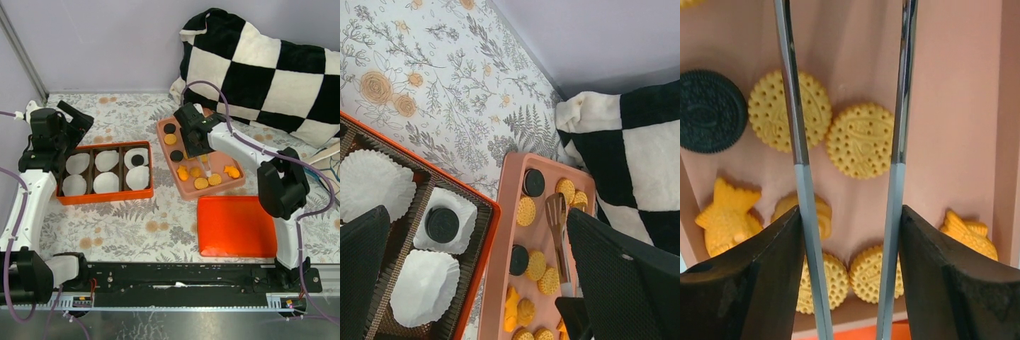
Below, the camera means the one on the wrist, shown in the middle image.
end effector advance needed to reach the orange box @ (359,132) - 143mm
TCP lateral offset to the orange box @ (359,132) - 121mm left
